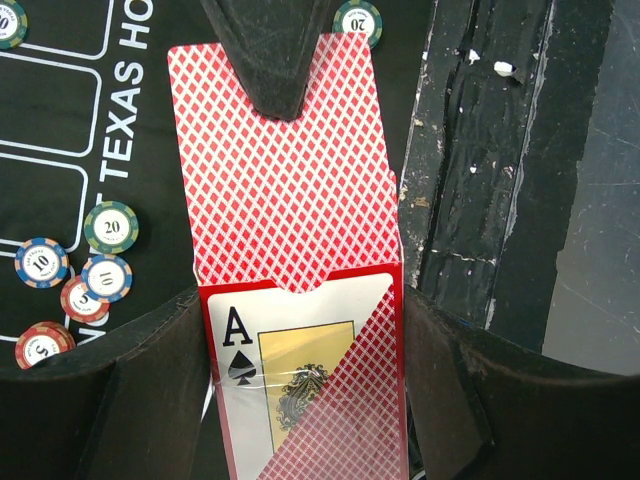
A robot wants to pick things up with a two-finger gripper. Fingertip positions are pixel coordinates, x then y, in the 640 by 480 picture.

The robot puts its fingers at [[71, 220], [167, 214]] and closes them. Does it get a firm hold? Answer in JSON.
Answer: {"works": true}

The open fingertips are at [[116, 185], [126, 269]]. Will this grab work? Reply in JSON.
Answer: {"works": true}

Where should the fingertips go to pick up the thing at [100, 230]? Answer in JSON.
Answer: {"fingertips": [[119, 189], [122, 265]]}

